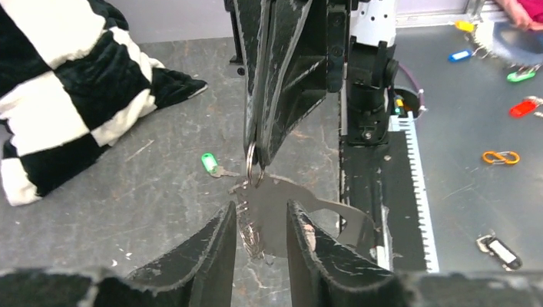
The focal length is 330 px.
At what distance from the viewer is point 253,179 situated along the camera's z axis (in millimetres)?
164

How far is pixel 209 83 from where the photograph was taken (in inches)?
29.89

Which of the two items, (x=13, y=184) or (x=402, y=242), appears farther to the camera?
(x=13, y=184)

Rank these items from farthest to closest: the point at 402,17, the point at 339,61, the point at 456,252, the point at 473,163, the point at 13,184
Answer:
the point at 402,17, the point at 13,184, the point at 473,163, the point at 456,252, the point at 339,61

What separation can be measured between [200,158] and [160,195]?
100 millimetres

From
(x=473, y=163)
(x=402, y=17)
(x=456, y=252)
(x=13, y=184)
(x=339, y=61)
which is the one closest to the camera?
(x=339, y=61)

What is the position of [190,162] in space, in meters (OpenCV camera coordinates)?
(-0.154, 0.017, 0.622)

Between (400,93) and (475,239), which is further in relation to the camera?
(400,93)

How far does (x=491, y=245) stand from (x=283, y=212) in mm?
410

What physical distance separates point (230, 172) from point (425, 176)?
0.33 metres

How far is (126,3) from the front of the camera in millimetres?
861

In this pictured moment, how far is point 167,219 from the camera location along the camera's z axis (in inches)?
21.77

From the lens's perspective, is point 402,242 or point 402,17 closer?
point 402,242

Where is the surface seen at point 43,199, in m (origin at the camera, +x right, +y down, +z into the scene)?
(-0.435, 0.087, 0.614)

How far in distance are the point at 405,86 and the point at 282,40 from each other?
0.57m

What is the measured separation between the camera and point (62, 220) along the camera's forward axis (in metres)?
0.58

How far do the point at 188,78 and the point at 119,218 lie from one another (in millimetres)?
348

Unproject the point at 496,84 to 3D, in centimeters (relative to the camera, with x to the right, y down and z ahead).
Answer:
(42.4, -12.9, 63.5)

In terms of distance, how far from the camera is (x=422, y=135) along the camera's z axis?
0.59 metres

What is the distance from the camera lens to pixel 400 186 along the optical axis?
529mm

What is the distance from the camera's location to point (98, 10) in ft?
2.14

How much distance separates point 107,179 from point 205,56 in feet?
1.26

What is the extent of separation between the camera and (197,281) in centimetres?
6.5
